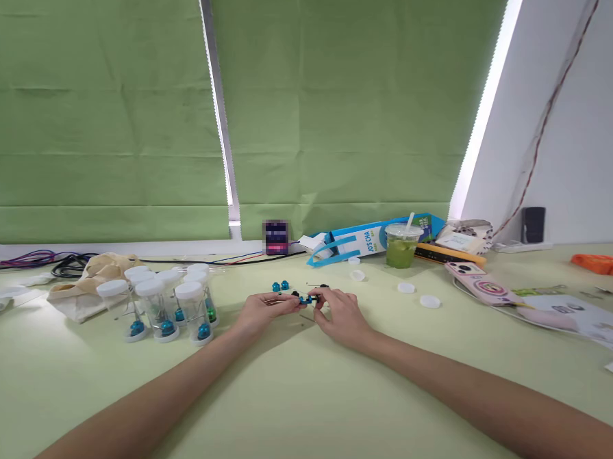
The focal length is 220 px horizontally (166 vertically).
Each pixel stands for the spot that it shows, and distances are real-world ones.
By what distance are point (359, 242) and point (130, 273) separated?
53.7cm

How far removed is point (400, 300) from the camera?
455 mm

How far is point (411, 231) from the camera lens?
565mm

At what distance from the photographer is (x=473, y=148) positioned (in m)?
0.63

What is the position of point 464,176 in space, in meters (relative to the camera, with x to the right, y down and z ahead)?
(0.490, -0.221, 0.665)

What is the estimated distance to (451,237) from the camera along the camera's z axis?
64.1 centimetres

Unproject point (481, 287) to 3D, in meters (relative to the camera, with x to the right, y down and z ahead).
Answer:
(0.379, 0.168, 0.464)

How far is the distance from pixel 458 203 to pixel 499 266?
0.28 metres

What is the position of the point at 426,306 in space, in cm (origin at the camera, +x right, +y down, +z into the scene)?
(24.2, 20.6, 43.4)

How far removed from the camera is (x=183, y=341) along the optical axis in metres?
0.35

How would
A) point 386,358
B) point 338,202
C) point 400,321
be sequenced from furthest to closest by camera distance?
point 338,202 → point 400,321 → point 386,358

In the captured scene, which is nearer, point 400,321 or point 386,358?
point 386,358

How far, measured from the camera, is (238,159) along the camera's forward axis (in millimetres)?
636

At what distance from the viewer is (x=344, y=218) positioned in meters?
0.68

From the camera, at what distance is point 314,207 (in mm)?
650

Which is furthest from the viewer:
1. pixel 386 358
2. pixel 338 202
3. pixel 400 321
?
pixel 338 202

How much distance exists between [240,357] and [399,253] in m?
0.47

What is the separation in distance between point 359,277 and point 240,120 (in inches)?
25.28

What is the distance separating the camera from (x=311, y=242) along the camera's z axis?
65.9cm

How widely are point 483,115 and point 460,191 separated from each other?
27.2 centimetres

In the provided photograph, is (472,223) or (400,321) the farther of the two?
(472,223)

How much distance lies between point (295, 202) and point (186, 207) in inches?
13.01
